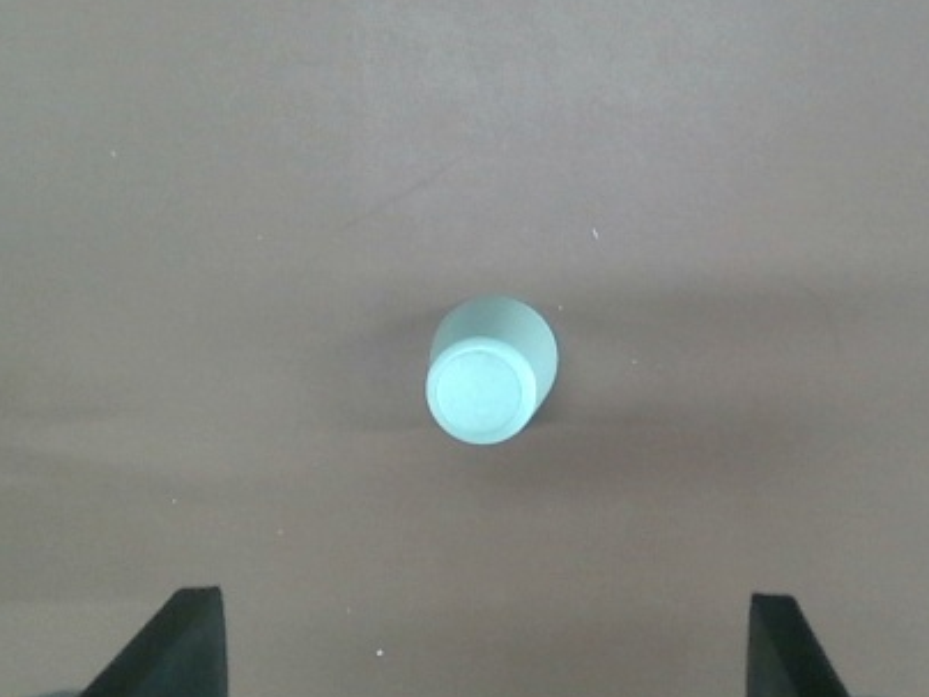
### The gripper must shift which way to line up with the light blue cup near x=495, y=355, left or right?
left

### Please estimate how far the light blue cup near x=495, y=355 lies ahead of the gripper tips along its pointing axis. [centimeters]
28.3

